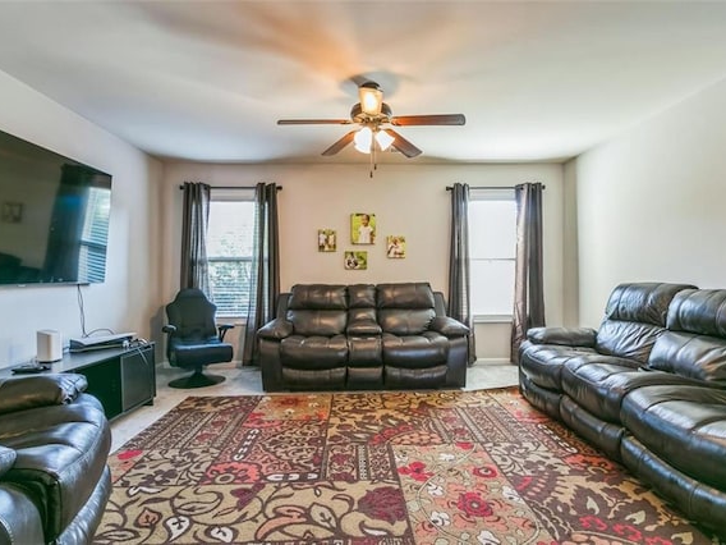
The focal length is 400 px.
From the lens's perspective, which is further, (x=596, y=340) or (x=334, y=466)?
(x=596, y=340)

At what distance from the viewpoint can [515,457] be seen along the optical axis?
256cm

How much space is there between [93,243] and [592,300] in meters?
5.36

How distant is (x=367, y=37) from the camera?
240 centimetres

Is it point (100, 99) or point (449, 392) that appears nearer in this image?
point (100, 99)

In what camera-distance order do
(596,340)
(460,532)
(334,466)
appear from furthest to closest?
(596,340) > (334,466) > (460,532)

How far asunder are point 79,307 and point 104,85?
1.94 meters

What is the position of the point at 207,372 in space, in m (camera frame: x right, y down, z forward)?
(-1.88, 1.22, 4.87)

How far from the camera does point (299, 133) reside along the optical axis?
4.05 meters

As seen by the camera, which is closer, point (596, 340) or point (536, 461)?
point (536, 461)

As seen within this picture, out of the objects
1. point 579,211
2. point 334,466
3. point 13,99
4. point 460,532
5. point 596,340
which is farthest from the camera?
point 579,211

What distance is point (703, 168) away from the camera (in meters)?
3.11

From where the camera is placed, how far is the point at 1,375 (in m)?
2.69

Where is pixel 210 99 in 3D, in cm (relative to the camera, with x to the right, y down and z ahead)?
(-124, -141, 327)

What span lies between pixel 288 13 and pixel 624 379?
292 centimetres

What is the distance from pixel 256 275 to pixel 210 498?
10.5 feet

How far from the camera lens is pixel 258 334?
4.11 m

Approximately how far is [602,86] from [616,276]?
7.02ft

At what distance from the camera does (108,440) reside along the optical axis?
6.45 ft

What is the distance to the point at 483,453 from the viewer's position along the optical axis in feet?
8.59

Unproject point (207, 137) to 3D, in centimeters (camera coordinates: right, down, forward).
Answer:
(-162, -141, 419)

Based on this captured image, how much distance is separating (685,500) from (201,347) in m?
3.98

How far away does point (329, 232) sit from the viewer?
5227 millimetres
